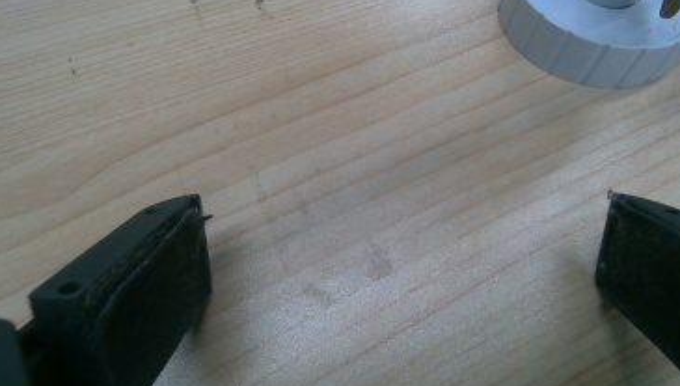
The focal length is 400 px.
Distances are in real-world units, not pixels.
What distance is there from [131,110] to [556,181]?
120 mm

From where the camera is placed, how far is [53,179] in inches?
4.32

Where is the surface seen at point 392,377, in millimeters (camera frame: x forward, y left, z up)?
(85, -11, -39)

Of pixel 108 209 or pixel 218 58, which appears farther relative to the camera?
pixel 218 58

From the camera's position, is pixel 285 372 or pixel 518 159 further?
pixel 518 159

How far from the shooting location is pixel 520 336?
0.087 meters

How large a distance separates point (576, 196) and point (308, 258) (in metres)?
0.070

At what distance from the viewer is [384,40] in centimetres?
12.8

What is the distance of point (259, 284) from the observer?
95 millimetres

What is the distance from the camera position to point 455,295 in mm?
92

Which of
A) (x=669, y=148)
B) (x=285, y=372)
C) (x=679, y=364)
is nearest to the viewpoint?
(x=679, y=364)

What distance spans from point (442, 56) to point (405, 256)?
2.60 inches

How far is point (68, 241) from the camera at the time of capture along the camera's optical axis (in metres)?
0.102

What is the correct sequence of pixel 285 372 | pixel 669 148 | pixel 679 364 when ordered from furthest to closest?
pixel 669 148
pixel 285 372
pixel 679 364

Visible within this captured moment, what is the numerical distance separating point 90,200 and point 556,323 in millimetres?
118

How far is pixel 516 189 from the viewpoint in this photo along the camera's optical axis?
0.338ft

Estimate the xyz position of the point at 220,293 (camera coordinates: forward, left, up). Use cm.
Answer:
(9.4, 2.7, -2.3)

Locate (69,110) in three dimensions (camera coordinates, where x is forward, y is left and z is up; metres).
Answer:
(0.120, 0.079, 0.024)

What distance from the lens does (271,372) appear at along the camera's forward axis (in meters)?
0.087

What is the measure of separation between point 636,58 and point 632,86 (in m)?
0.011

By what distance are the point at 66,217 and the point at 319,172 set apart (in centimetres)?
6.5

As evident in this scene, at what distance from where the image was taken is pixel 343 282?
0.094m

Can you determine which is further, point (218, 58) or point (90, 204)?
point (218, 58)
